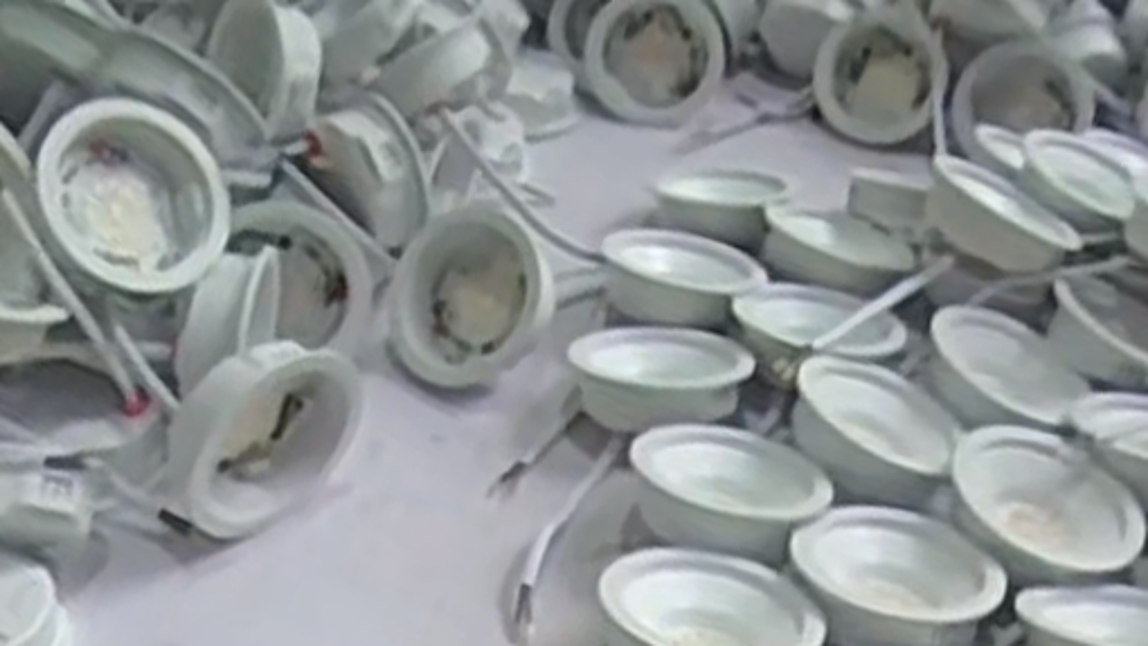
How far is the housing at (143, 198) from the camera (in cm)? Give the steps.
Edge pixels: (129, 98), (129, 297)
True span ~ 7.3 cm
Span in the image = 297 - 98 = 199 px
Focal length ~ 1690 px
Depth = focal length * true span / span in the image = 1690 * 7.3 / 199 = 62.0 cm
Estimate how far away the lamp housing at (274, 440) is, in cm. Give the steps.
Edge pixels: (167, 434), (358, 434)
True span ~ 6.7 cm
Span in the image = 358 - 167 = 191 px
Depth = focal length * true span / span in the image = 1690 * 6.7 / 191 = 59.3 cm
